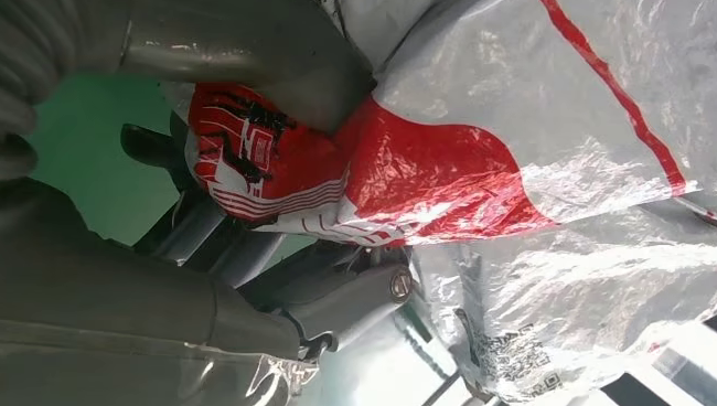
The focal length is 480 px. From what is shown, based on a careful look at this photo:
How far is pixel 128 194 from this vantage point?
11.69 inches

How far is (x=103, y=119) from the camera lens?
0.879 feet

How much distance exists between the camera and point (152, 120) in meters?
0.283

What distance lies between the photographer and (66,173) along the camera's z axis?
0.889ft

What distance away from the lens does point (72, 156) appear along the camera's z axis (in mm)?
269
